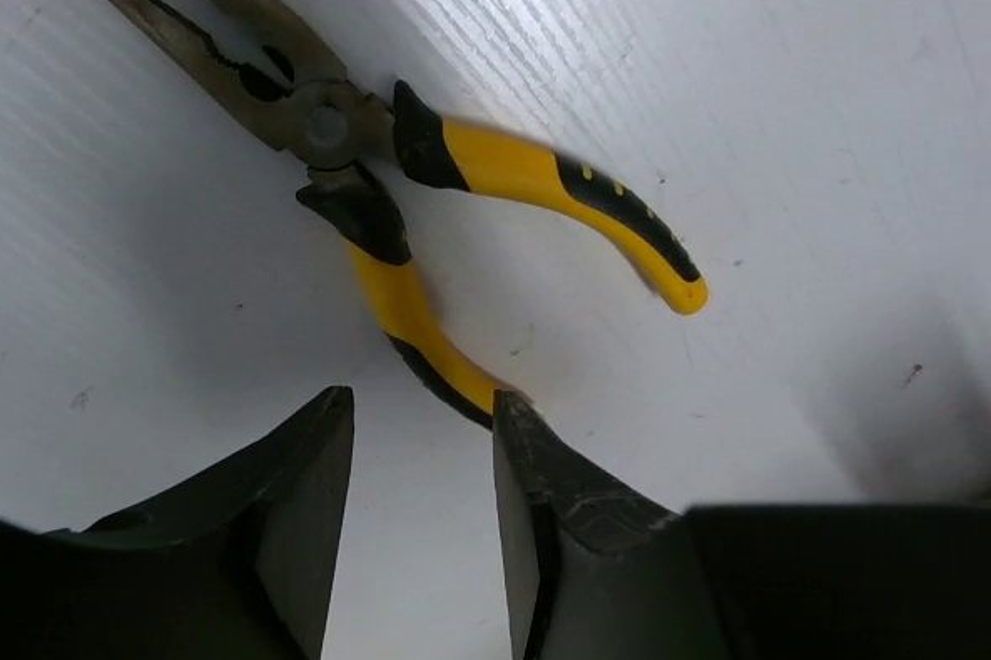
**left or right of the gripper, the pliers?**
Left.

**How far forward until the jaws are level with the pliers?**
1.6 inches.

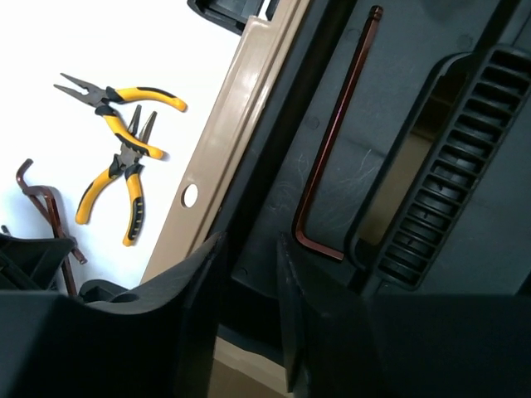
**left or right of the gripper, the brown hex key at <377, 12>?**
Right.

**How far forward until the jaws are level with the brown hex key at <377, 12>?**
5.3 inches.

